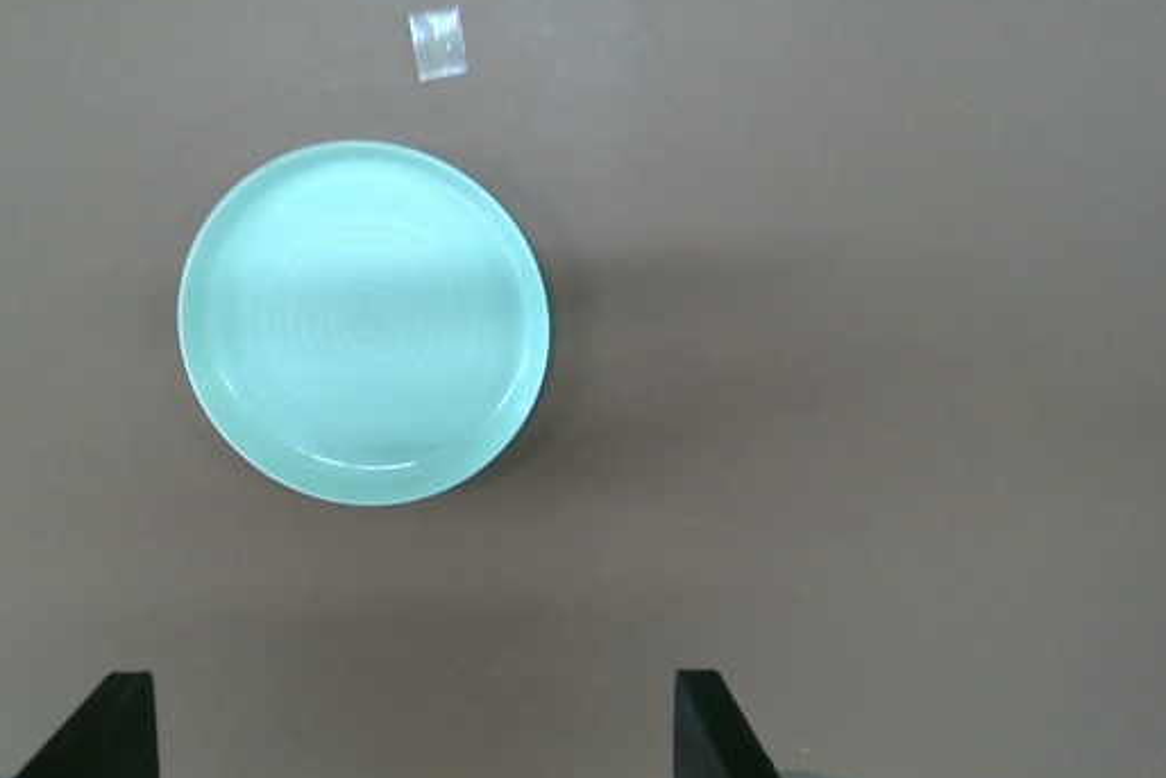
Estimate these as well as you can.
Is the plate @ x=366, y=316 more than 30 centimeters wide? Return a boolean. Answer: False
For the plate @ x=366, y=316 to reach the small white scrap, which vertical direction in the image does it need to move? Answer: up
Identify the direction, left or right, in which the plate @ x=366, y=316 must move to be horizontally centred in the picture. Answer: right
